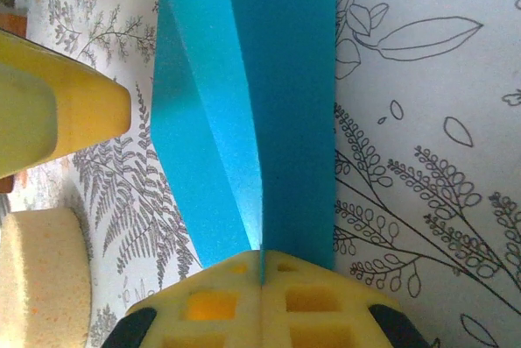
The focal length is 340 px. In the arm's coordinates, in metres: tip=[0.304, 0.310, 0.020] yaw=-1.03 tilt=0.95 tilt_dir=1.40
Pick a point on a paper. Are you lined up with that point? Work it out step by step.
Paper: at (290, 59)
Going straight down, the gripper lands at: (279, 263)
Gap right in the image ≈ 0.017 m
Gap up in the image ≈ 0.053 m
Image right, in the arm's axes = (cos(yaw), sin(yaw)) = (cos(-1.03), sin(-1.03)) = (0.515, -0.857)
Image up, in the arm's axes = (-sin(yaw), cos(yaw)) = (0.857, 0.515)
Move = gap right × image right + gap up × image up = 0.017 × (0.515, -0.857) + 0.053 × (0.857, 0.515) = (0.054, 0.013) m
Target = tip + move = (0.304, 0.310) + (0.054, 0.013) = (0.358, 0.323) m
Distance to move = √(0.054² + 0.013²) = 0.056 m
Lined up (within 0.02 m)? 0.056 ≥ 0.02, so no
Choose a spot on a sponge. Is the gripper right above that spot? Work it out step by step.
Sponge: at (40, 269)
Going straight down, the gripper lands at: (279, 263)
Gap right in the image ≈ -0.164 m
Gap up in the image ≈ -0.026 m
Image right, in the arm's axes = (cos(yaw), sin(yaw)) = (cos(-1.03), sin(-1.03)) = (0.515, -0.857)
Image up, in the arm's axes = (-sin(yaw), cos(yaw)) = (0.857, 0.515)
Move = gap right × image right + gap up × image up = -0.164 × (0.515, -0.857) + (-0.026) × (0.857, 0.515) = (-0.107, 0.127) m
Target = tip + move = (0.304, 0.310) + (-0.107, 0.127) = (0.197, 0.437) m
Distance to move = √((-0.107)² + 0.127²) = 0.166 m
Lined up (within 0.02 m)? 0.166 ≥ 0.02, so no
